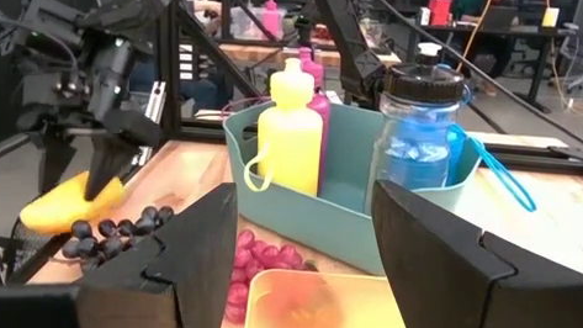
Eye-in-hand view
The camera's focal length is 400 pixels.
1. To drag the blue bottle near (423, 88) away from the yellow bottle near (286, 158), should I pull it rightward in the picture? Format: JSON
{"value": "yes"}
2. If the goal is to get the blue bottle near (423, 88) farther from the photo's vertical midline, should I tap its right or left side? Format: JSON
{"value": "left"}
